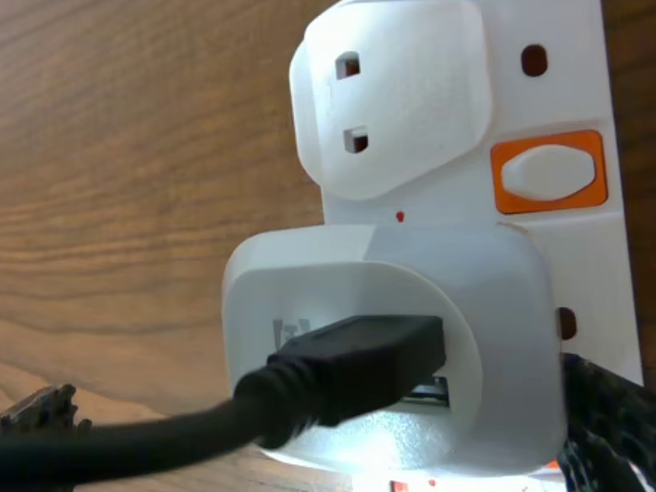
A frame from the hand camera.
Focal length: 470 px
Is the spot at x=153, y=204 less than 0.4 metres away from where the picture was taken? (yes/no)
yes
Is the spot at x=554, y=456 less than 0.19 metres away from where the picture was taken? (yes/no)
yes
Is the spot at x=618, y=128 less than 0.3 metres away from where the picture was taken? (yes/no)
yes
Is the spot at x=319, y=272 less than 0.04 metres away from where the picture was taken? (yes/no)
no
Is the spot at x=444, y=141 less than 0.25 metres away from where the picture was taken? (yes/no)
yes
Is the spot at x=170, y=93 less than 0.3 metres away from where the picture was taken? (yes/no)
yes
